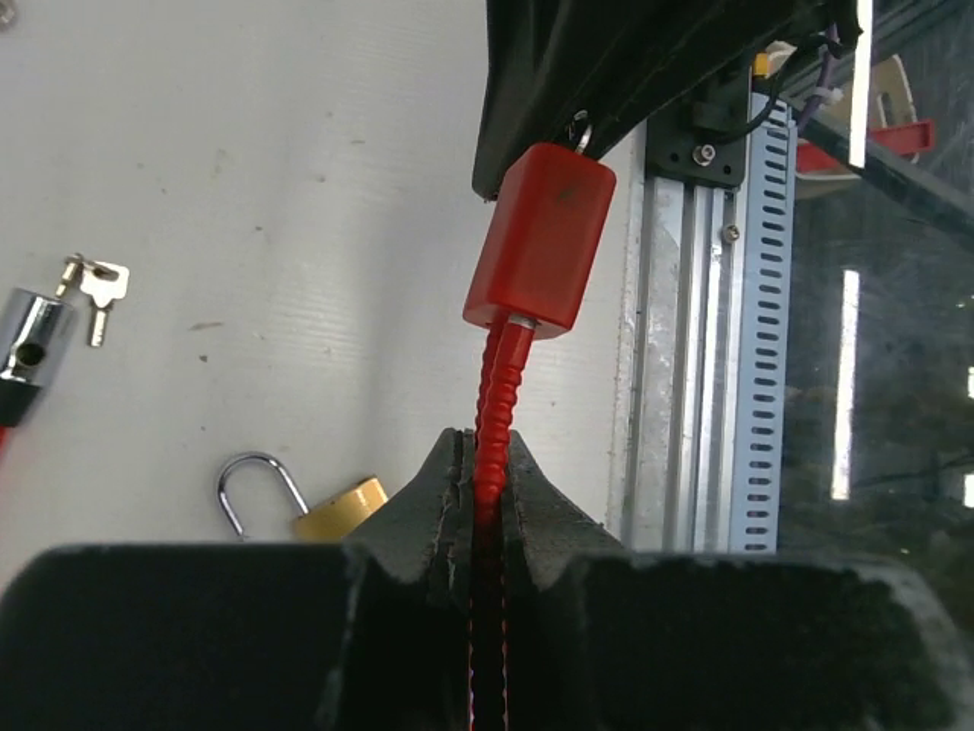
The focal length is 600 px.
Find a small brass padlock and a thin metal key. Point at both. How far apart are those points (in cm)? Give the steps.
Small brass padlock: pixel (329, 521), depth ≈ 30.0 cm
Thin metal key: pixel (102, 280), depth ≈ 28.6 cm
Offset across the image ≈ 16.0 cm
Depth offset = 30.0 - 28.6 = 1.4 cm
Total distance = √(offset across the image² + depth offset²) = √(16.0² + 1.4²) = 16.1 cm
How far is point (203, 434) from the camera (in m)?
0.299
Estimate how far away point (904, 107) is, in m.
0.449
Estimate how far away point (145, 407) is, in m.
0.292
